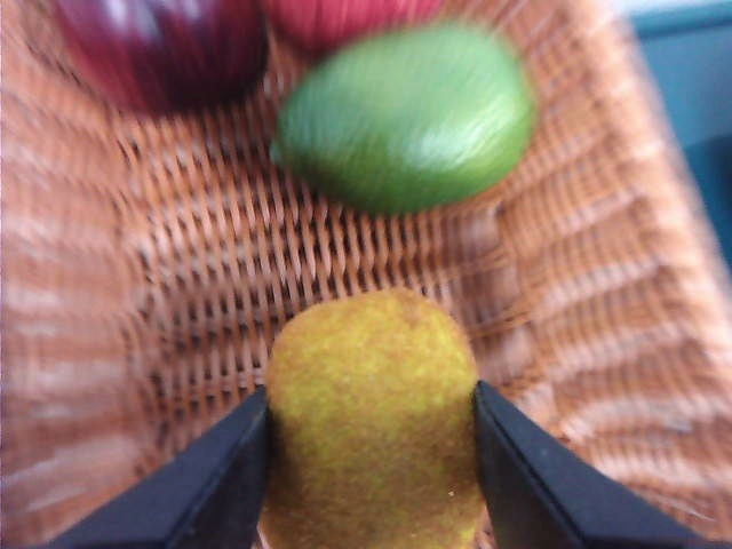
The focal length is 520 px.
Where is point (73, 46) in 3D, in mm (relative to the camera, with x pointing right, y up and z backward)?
(-88, 67, -152)

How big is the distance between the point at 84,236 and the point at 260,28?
0.087 m

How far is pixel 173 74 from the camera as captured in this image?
15.9 centimetres

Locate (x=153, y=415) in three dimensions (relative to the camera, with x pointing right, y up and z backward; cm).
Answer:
(-7.1, -4.5, -16.8)

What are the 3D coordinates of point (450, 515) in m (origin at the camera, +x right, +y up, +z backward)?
(0.015, -0.048, -0.105)

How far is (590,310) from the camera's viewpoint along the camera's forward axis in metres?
0.164

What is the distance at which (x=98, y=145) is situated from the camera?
177 mm

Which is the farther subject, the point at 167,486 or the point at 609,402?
the point at 609,402

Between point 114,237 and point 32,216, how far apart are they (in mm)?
29

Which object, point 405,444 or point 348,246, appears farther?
point 348,246

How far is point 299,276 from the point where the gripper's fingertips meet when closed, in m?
0.074

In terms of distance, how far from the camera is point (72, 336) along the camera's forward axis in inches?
5.78

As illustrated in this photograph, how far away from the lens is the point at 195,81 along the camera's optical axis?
6.49 inches

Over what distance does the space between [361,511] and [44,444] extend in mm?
85

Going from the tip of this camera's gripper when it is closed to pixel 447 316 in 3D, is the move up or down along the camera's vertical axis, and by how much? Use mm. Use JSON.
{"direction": "up", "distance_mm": 20}

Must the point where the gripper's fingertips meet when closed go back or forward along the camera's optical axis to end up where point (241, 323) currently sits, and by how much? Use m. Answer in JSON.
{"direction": "forward", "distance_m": 0.057}

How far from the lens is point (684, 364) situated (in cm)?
14.0

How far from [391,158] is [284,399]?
3.00 inches

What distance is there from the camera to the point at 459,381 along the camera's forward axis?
0.108 m

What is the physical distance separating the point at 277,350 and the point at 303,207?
0.089 m

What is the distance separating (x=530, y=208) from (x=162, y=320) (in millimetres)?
132

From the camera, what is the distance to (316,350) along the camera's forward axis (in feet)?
0.350

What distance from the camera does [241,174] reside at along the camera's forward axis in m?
0.192

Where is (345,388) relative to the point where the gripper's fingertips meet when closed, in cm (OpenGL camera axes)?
(-0.7, 0.7, 2.2)

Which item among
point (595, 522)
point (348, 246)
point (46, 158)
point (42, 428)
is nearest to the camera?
point (595, 522)

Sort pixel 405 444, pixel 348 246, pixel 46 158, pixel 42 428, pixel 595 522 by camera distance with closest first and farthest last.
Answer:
pixel 595 522
pixel 405 444
pixel 42 428
pixel 46 158
pixel 348 246

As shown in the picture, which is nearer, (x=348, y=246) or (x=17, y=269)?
(x=17, y=269)
